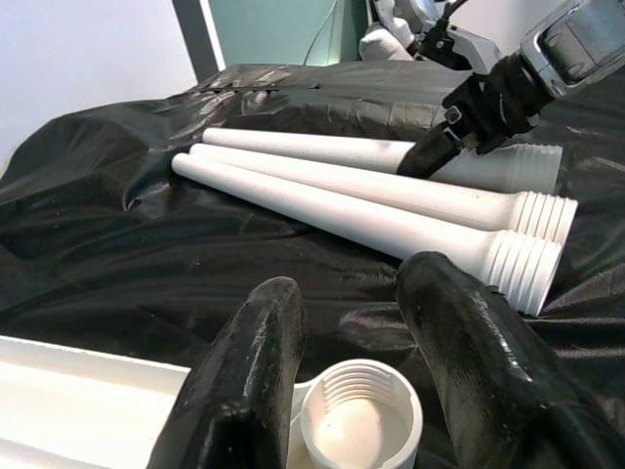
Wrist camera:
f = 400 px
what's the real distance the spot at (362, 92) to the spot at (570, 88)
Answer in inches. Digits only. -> 11.4
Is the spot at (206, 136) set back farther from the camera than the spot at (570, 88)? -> Yes.
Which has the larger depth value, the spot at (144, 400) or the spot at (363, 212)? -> spot at (363, 212)
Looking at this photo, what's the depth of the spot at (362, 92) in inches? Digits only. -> 20.2
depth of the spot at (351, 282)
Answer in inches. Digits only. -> 11.1
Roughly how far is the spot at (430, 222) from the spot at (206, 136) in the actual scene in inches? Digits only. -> 12.0
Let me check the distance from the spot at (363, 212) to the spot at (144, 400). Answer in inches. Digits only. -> 7.6
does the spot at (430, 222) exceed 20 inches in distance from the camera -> No.
